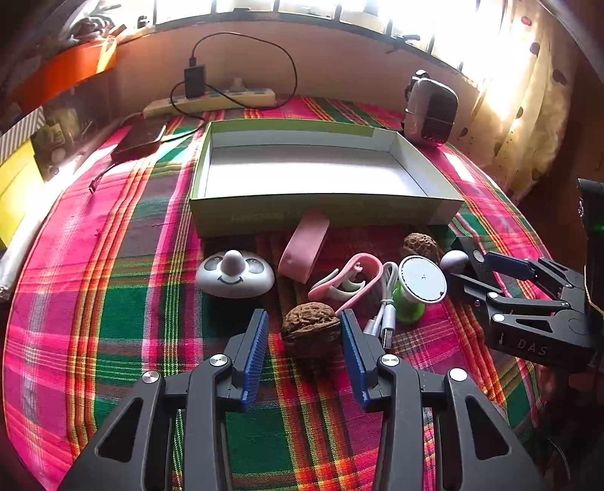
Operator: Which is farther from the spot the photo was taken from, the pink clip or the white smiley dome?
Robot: the pink clip
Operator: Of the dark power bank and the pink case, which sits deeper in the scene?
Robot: the dark power bank
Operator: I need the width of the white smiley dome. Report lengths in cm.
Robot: around 2.5 centimetres
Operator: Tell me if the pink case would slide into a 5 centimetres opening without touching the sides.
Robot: yes
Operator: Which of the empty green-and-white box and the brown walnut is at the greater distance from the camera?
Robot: the empty green-and-white box
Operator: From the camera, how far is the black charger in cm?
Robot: around 31.0 centimetres
